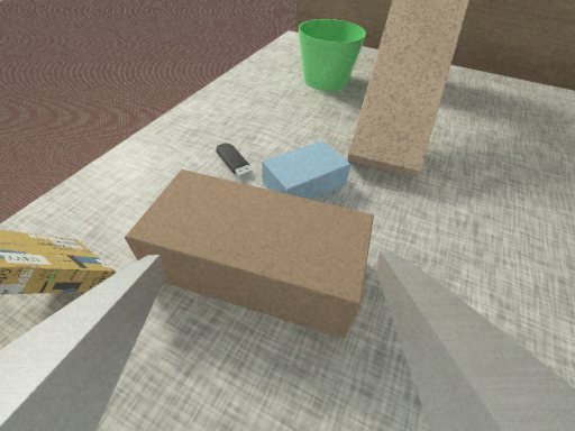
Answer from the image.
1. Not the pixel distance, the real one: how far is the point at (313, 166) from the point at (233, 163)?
0.077 m
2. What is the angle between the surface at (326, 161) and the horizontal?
0°
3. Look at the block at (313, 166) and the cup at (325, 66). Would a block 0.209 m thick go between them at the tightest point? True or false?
false
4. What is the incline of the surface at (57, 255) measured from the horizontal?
55°
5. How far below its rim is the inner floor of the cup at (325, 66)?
0.053 m
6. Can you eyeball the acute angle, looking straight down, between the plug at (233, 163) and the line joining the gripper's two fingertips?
57°
